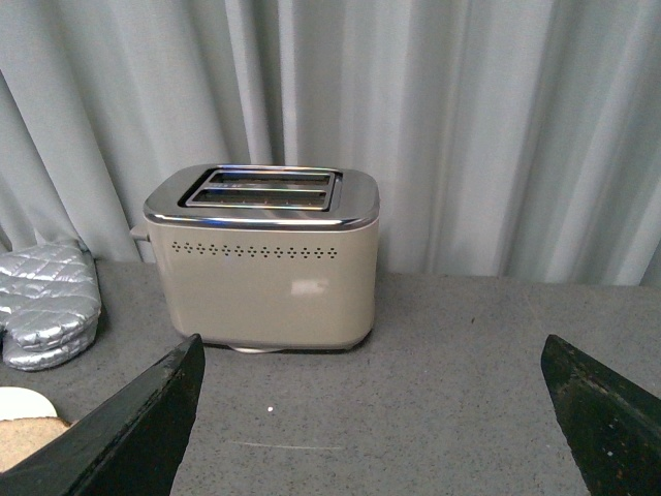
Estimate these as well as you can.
Point (x=329, y=452) appears at a camera distance of 15.1 inches.
Depth-wise, of point (x=60, y=240) and point (x=259, y=365), the nearer is point (x=259, y=365).
Comparing how far point (x=321, y=34) and point (x=453, y=465) are from the camera, the nearer is point (x=453, y=465).
Point (x=472, y=332) has a depth from the camera of 20.7 inches.
